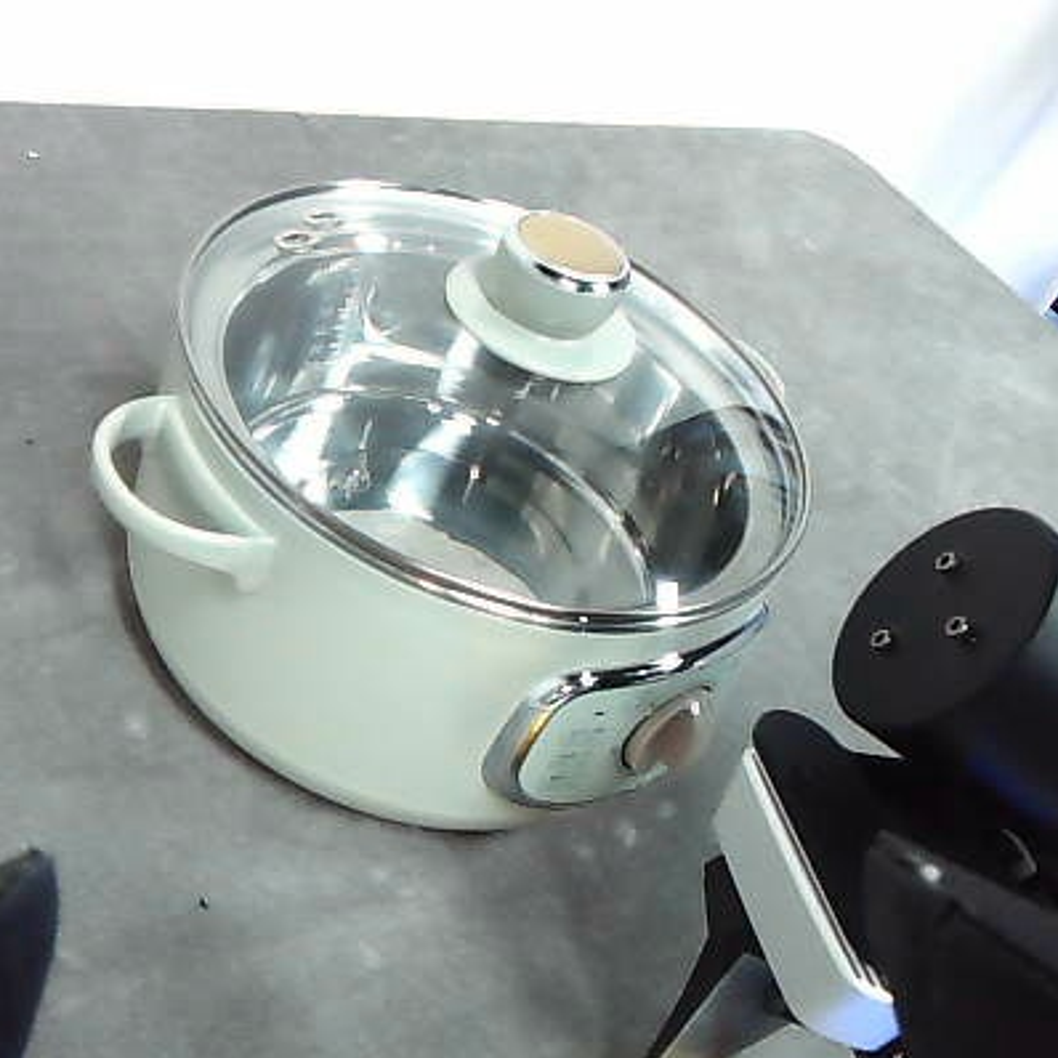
- Compared to 0.09 m, is the lidded sage-green pot wider?
- Yes.
